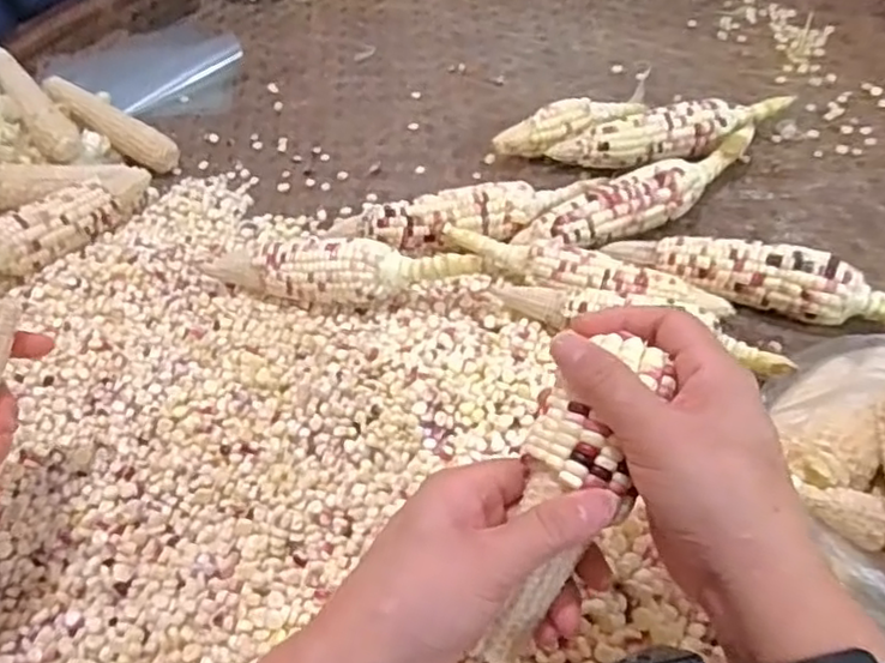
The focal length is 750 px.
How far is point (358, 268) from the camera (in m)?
0.582
